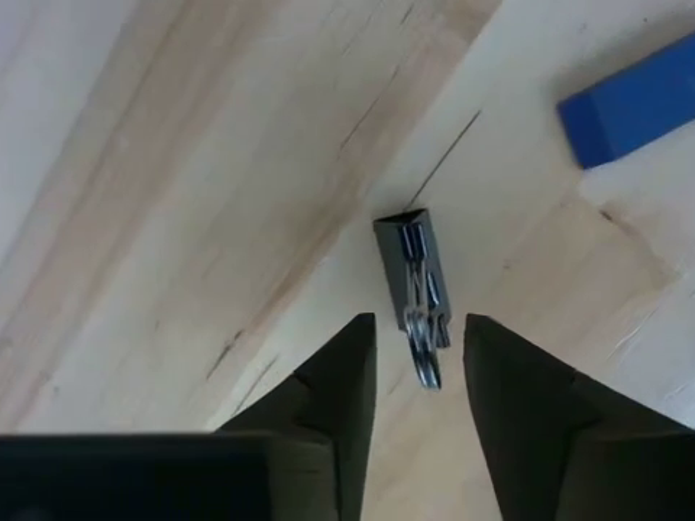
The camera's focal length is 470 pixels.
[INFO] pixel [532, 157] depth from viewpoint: 0.12 meters
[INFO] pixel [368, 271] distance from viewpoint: 0.13 meters
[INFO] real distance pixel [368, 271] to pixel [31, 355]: 0.10 meters
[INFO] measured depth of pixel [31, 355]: 0.14 meters
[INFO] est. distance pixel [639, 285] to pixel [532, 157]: 0.05 meters
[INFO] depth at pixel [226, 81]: 0.12 meters
